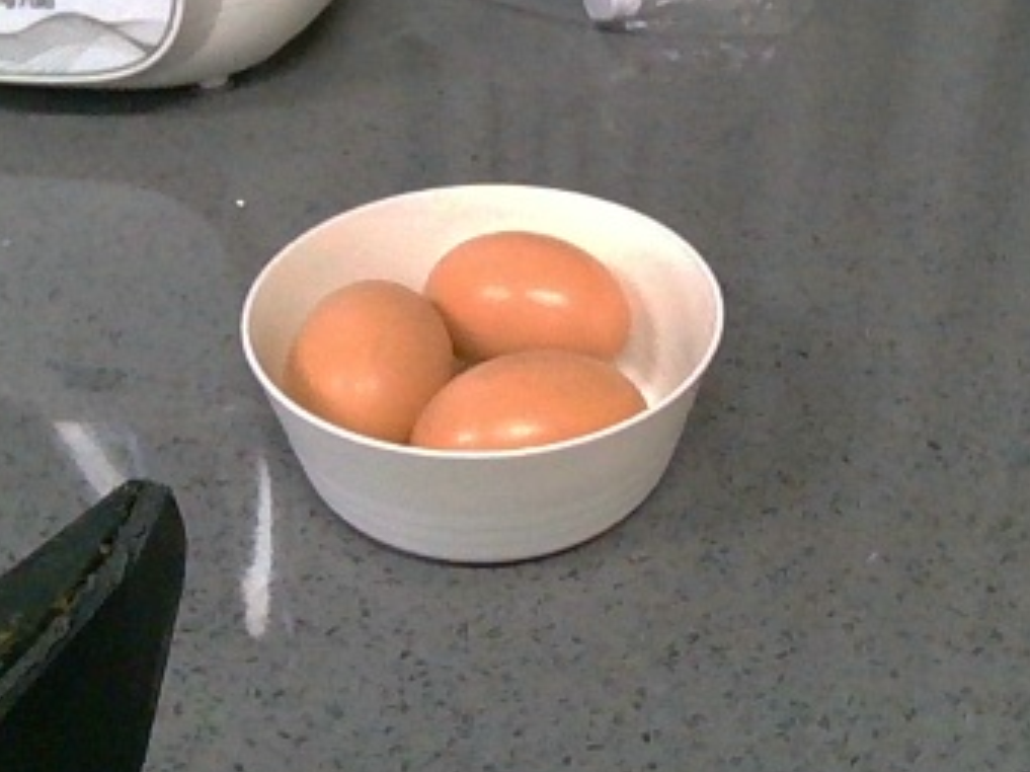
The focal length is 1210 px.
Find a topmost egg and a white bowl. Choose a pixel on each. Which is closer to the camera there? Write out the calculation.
Topmost egg: pixel (511, 290), depth ≈ 32.1 cm
White bowl: pixel (545, 499), depth ≈ 27.0 cm
Compare the depths: 27.0 < 32.1
Closer: white bowl
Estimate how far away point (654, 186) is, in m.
0.459
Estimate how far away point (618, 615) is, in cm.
27.4
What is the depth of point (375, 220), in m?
0.338
